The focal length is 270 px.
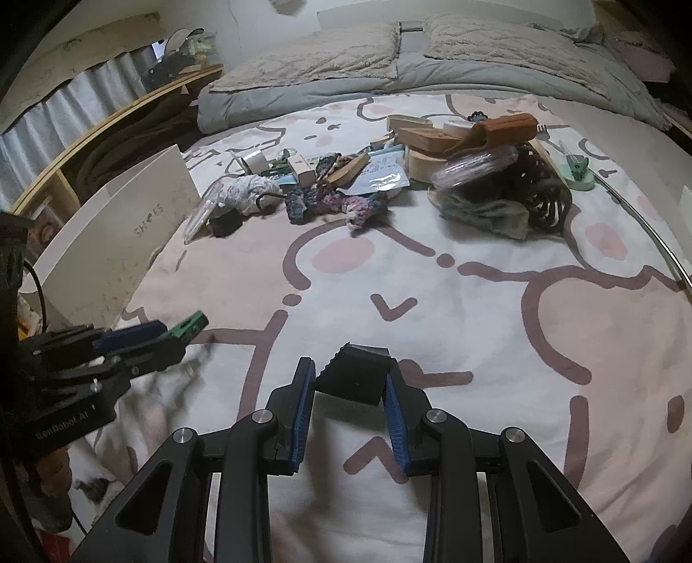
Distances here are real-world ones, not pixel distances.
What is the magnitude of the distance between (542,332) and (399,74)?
33.85 inches

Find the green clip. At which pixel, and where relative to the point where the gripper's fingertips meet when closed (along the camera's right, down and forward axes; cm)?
(190, 324), offset (-10.8, -1.9, 2.9)

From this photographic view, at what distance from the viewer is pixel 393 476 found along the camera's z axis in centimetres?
9.8

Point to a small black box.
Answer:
[353,374]

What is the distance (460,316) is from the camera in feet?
0.48

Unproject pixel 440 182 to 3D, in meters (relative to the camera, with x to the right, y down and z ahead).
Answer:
(0.066, -0.083, 0.170)

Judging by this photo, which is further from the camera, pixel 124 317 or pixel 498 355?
pixel 124 317

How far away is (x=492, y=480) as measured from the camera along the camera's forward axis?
6.0cm

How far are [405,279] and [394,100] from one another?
18.21 inches

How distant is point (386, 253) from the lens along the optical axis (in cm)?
19.4

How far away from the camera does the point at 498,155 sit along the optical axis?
0.488ft

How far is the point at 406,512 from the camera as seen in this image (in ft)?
0.28

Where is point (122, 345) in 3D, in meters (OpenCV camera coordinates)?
(-0.154, 0.032, 0.132)

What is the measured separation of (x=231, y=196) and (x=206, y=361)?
0.19 metres

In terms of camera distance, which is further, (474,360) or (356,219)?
(356,219)

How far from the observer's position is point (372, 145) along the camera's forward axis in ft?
1.01

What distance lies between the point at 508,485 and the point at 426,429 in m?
0.03

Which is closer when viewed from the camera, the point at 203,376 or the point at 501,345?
the point at 501,345

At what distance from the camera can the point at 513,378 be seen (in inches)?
4.45
